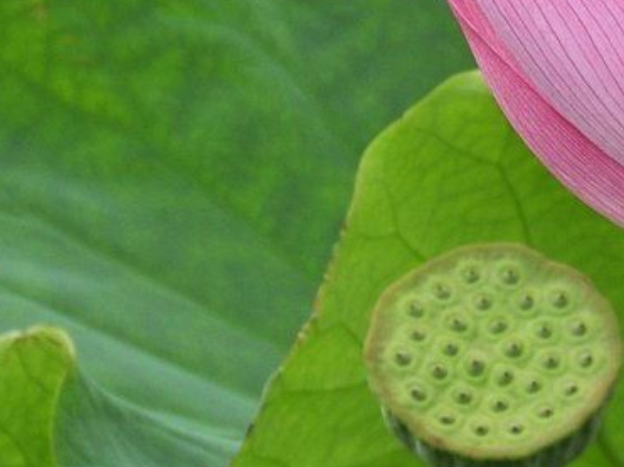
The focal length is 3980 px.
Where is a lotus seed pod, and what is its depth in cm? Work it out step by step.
Pixel: (493, 365)
Edge pixels: (372, 314), (604, 412)
Span in the image = √((604 - 372)² + (412 - 314)²) = 252 px
Physical span ≈ 5.9 cm
Distance from the camera = focal length × physical span / span in the image = 3980 × 5.9 / 252 = 93.2 cm
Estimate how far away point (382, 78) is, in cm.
114.7
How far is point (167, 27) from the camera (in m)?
1.131
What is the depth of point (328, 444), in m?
0.999
